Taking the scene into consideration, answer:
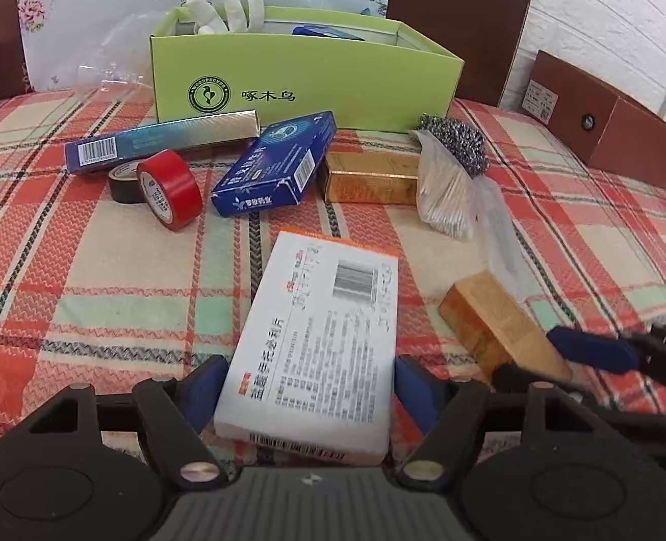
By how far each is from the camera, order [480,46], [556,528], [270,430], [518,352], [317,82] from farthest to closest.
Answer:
[480,46], [317,82], [518,352], [270,430], [556,528]

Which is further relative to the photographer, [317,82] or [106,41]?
[106,41]

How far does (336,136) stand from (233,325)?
213 millimetres

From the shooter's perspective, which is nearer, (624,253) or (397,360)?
(397,360)

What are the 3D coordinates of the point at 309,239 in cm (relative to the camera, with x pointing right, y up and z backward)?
(-1.2, 1.5, -18.8)

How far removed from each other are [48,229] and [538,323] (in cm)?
32.5

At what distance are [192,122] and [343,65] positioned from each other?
0.447 ft

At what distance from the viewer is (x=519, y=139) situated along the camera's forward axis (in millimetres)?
408

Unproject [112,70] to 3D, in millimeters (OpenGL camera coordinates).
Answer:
(-280, 260, -378)

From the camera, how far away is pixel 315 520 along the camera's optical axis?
4.9 cm

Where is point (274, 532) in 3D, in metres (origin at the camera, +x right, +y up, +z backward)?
(-0.008, -0.039, -0.046)

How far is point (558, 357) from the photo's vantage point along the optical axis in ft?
0.55

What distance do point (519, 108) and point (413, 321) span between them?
516 millimetres

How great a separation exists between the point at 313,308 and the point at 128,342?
0.09 meters

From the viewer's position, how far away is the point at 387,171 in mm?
257

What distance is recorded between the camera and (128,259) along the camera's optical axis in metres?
0.19

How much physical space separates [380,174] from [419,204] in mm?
34

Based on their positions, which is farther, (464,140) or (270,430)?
(464,140)

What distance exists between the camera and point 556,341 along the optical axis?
0.18 m

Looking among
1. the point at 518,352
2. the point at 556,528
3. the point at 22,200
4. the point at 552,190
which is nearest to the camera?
the point at 556,528

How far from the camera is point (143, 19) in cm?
34.2

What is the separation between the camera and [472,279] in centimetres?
19.8

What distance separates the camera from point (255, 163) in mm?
231
